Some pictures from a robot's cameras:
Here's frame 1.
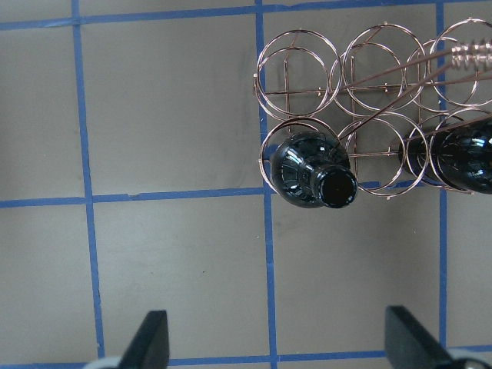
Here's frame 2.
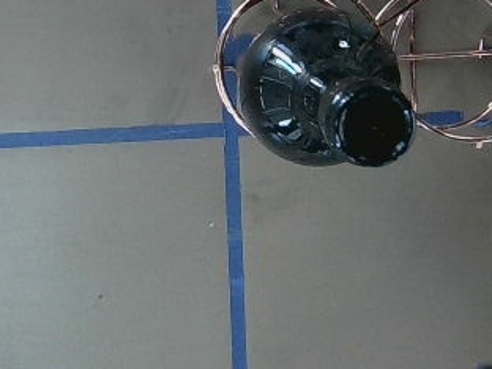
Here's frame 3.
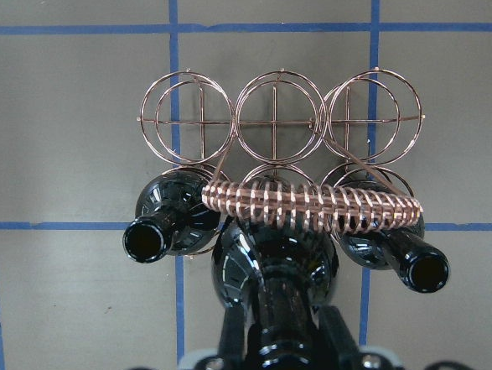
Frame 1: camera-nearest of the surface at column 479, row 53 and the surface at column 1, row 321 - the surface at column 479, row 53
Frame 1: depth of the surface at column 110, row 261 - 0.50m
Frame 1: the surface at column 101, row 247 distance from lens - 0.49m
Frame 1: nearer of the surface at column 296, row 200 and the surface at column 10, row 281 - the surface at column 296, row 200
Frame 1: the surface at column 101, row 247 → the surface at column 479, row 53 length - 0.48m
